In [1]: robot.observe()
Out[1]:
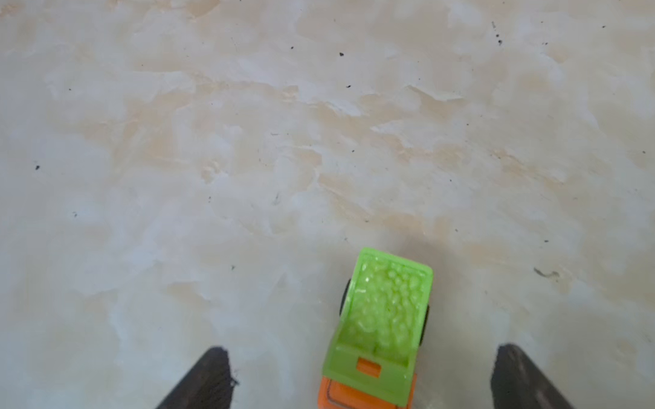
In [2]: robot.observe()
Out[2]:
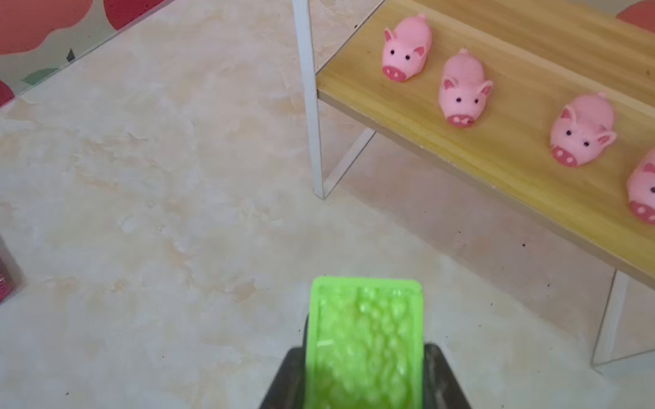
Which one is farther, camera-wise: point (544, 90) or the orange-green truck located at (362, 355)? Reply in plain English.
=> I think point (544, 90).
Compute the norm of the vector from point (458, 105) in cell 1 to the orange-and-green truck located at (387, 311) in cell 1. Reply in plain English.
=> Somewhere around 4 inches.
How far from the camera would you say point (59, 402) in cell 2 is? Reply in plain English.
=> 14 inches, roughly.
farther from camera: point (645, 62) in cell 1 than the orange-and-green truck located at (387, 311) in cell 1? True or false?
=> true
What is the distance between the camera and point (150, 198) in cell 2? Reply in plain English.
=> It's about 17 inches away.
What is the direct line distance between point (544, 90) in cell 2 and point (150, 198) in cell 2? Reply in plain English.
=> 15 inches or so.
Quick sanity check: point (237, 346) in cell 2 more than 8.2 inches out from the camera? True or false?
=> true
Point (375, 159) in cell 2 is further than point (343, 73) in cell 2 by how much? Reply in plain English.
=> Approximately 6 inches.
